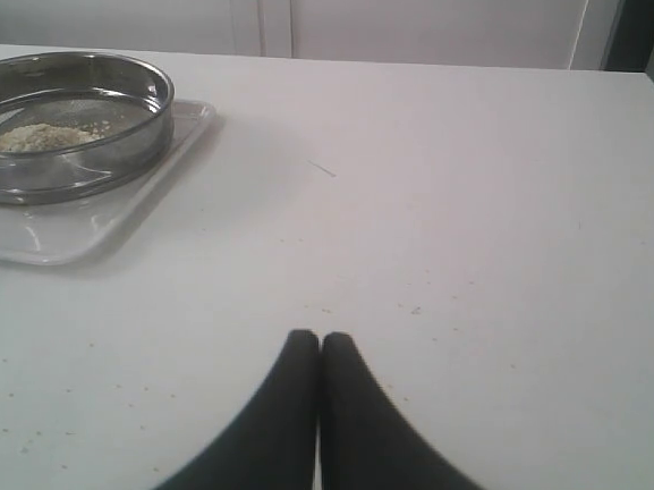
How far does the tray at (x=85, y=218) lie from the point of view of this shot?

0.429 meters.

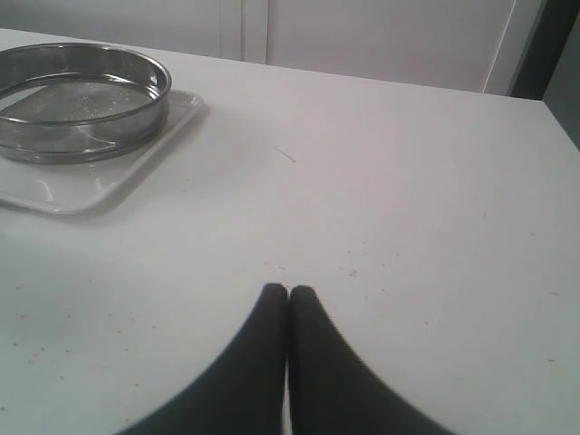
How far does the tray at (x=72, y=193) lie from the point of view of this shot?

0.405 meters.

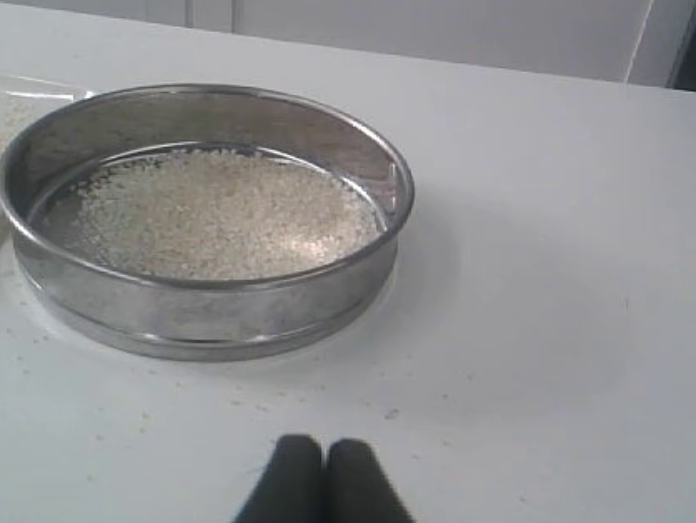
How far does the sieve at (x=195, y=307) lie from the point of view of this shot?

0.344 meters.

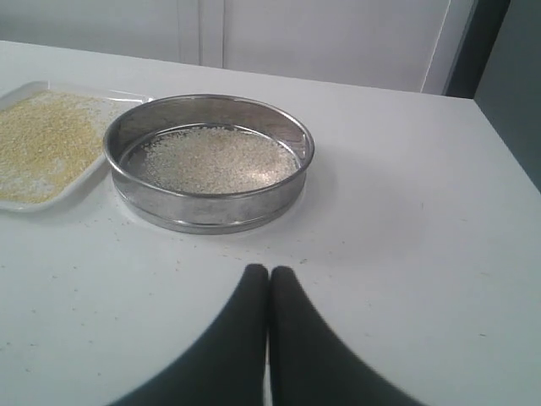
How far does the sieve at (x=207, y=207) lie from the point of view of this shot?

0.347 meters.

